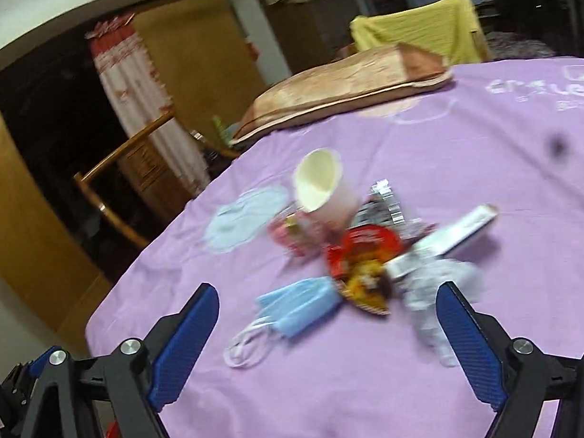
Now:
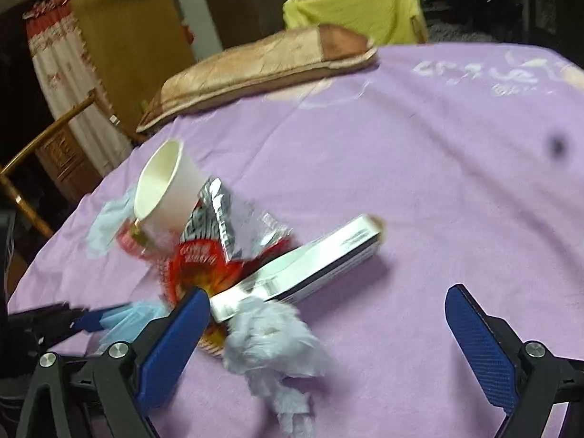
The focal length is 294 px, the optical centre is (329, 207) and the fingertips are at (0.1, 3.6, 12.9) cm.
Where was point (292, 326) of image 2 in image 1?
[460, 268]
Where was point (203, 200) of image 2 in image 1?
[376, 196]
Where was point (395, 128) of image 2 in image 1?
[483, 141]
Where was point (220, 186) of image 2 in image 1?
[387, 186]
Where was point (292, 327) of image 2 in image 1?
[460, 269]
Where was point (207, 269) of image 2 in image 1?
[374, 247]
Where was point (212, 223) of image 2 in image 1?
[379, 213]
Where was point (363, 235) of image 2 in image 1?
[484, 219]
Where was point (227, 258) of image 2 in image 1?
[399, 236]
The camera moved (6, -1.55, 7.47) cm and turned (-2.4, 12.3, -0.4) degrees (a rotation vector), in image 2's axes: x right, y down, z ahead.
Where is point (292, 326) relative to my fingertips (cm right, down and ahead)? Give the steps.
Same point in image 1: (460, 268)
Lens distortion: too large to triangulate
Estimated depth ≈ 11.4 cm
Right of the camera ≈ -1.6 cm
Down from the camera ≈ 4.9 cm
Offset = (right, down, depth) - fingertips = (-1.6, 4.9, 11.4) - (0.1, 3.6, 12.9) = (-1.7, 1.3, -1.5) cm
Between the fingers? yes
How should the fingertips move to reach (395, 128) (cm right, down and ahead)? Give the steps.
Same point in image 1: (483, 141)
Lens distortion: too large to triangulate
Estimated depth ≈ 32.6 cm
Right of the camera ≈ 7.6 cm
Down from the camera ≈ -9.1 cm
Offset = (right, down, depth) - fingertips = (7.6, -9.1, 32.6) - (0.1, 3.6, 12.9) = (7.5, -12.7, 19.7) cm
Between the fingers? no
